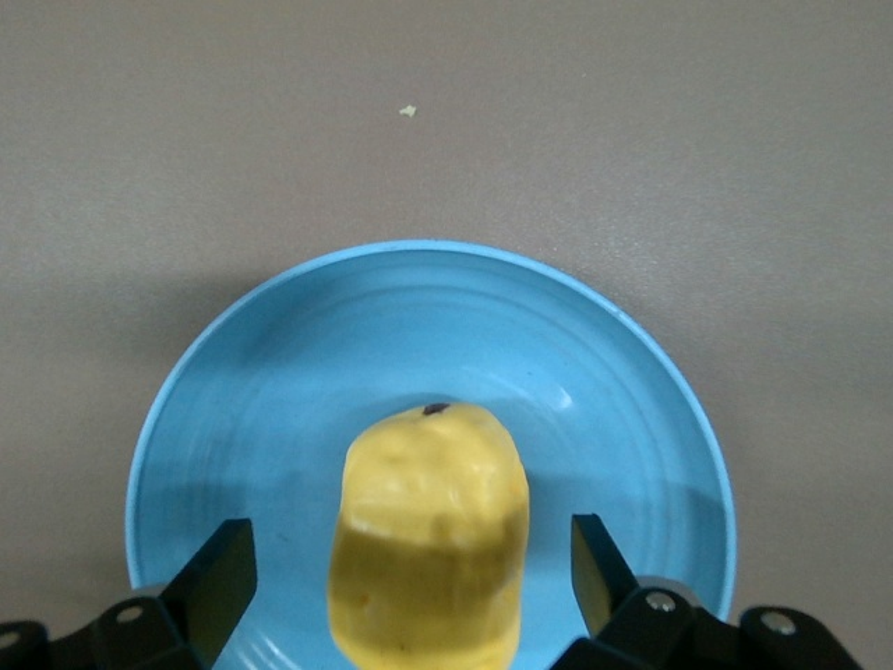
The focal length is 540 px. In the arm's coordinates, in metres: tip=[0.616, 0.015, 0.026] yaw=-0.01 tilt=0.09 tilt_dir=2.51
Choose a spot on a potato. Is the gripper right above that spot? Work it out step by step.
Potato: pixel (433, 552)
Spot straight below the gripper: (414, 533)
Error right in the picture ≈ 0.008 m
Error up in the picture ≈ 0.004 m
Picture right, in the arm's axes = (cos(yaw), sin(yaw)) = (cos(-0.01), sin(-0.01)) = (1.000, -0.010)
Picture up, in the arm's axes = (-sin(yaw), cos(yaw)) = (0.010, 1.000)
Move = error right × picture right + error up × picture up = 0.008 × (1.000, -0.010) + 0.004 × (0.010, 1.000) = (0.008, 0.004) m
New position = tip + move = (0.616, 0.015) + (0.008, 0.004) = (0.624, 0.019) m
Length of the move = √(0.008² + 0.004²) = 0.009 m
Lined up (within 0.02 m)? 0.009 < 0.02, so yes
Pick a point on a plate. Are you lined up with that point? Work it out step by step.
Plate: pixel (417, 323)
Spot straight below the gripper: (414, 533)
Error right in the picture ≈ -0.001 m
Error up in the picture ≈ 0.063 m
Picture right, in the arm's axes = (cos(yaw), sin(yaw)) = (cos(-0.01), sin(-0.01)) = (1.000, -0.010)
Picture up, in the arm's axes = (-sin(yaw), cos(yaw)) = (0.010, 1.000)
Move = error right × picture right + error up × picture up = -0.001 × (1.000, -0.010) + 0.063 × (0.010, 1.000) = (0.000, 0.063) m
New position = tip + move = (0.616, 0.015) + (0.000, 0.063) = (0.616, 0.078) m
Length of the move = √(0.000² + 0.063²) = 0.063 m
Lined up (within 0.02 m)? 0.063 ≥ 0.02, so no
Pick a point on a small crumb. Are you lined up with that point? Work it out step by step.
Small crumb: pixel (406, 112)
Spot straight below the gripper: (414, 533)
Error right in the picture ≈ -0.004 m
Error up in the picture ≈ 0.135 m
Picture right, in the arm's axes = (cos(yaw), sin(yaw)) = (cos(-0.01), sin(-0.01)) = (1.000, -0.010)
Picture up, in the arm's axes = (-sin(yaw), cos(yaw)) = (0.010, 1.000)
Move = error right × picture right + error up × picture up = -0.004 × (1.000, -0.010) + 0.135 × (0.010, 1.000) = (-0.003, 0.135) m
New position = tip + move = (0.616, 0.015) + (-0.003, 0.135) = (0.613, 0.150) m
Length of the move = √((-0.003)² + 0.135²) = 0.135 m
Lined up (within 0.02 m)? 0.135 ≥ 0.02, so no
